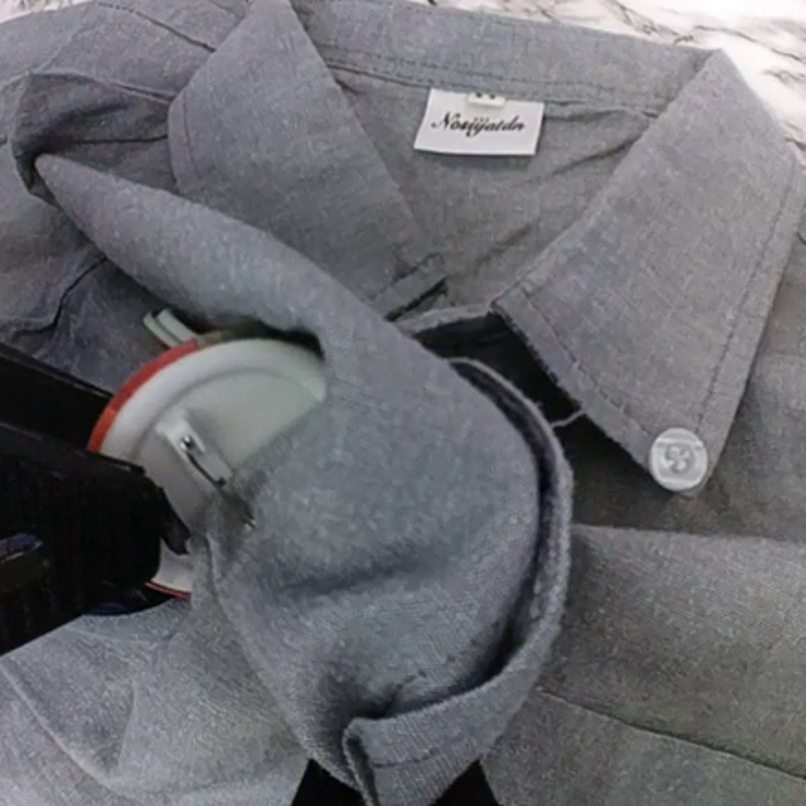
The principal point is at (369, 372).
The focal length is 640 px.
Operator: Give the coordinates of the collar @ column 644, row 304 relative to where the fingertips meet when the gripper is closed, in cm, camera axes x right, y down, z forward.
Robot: [5.1, -6.5, 2.0]
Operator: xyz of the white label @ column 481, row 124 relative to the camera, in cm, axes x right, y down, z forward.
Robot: [3.0, -6.6, 15.9]
